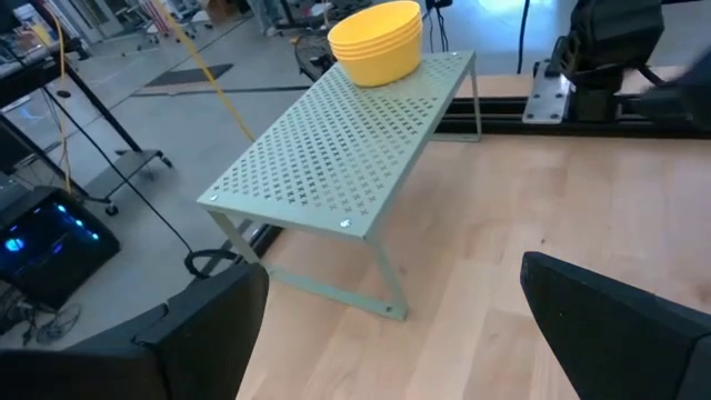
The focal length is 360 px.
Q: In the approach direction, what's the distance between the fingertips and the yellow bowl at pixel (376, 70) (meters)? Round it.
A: Roughly 0.37 metres.
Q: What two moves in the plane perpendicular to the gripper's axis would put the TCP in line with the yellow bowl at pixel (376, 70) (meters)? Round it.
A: 0.01 metres right; 0.06 metres up.
